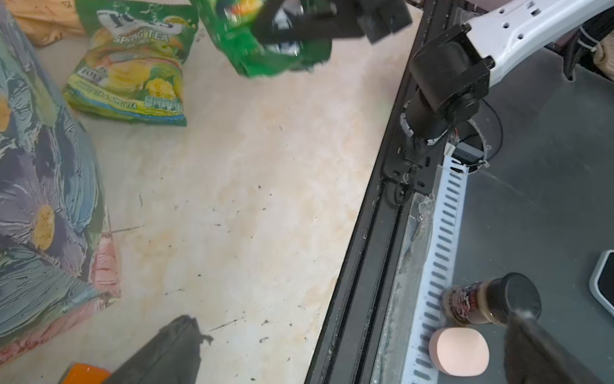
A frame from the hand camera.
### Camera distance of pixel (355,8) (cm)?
19.2cm

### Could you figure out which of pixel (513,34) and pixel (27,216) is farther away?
pixel (513,34)

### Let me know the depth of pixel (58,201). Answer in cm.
24.2cm

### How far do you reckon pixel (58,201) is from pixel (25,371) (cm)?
17.3cm

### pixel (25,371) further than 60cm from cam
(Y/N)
N

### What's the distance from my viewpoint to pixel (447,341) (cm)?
34.5cm

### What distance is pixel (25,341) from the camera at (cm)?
31.4cm

